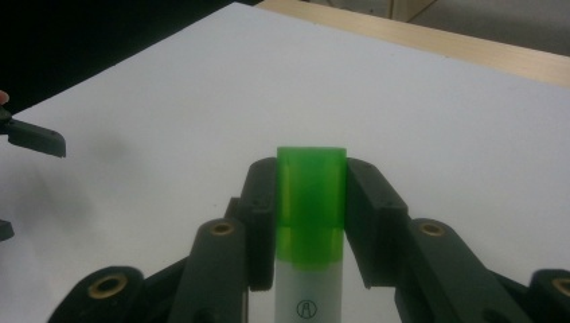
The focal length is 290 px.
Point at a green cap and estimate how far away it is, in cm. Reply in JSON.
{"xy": [311, 167], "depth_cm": 9.1}
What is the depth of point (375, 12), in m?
1.757
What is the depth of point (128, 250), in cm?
23.0
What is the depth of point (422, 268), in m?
0.061
